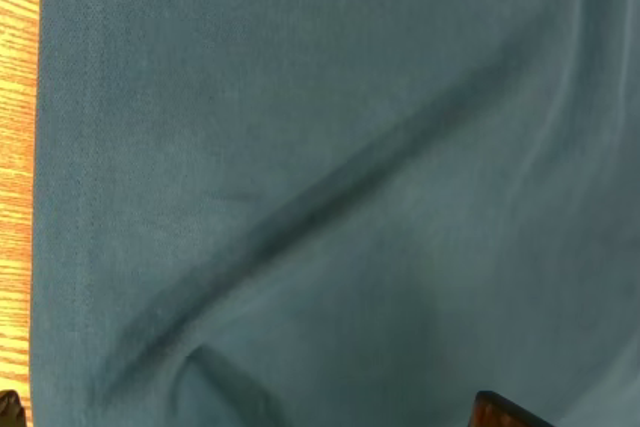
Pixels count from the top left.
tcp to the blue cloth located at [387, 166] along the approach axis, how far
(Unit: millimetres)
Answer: About 149 mm along the axis.
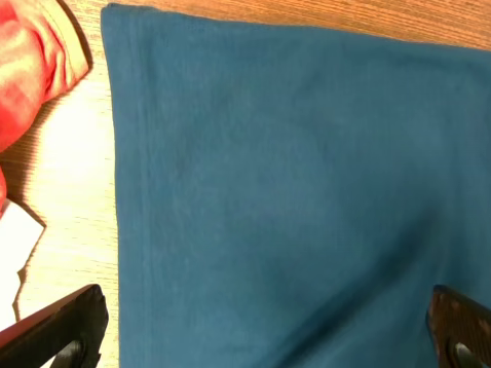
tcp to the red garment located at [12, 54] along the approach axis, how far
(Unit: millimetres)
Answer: About 124 mm along the axis.
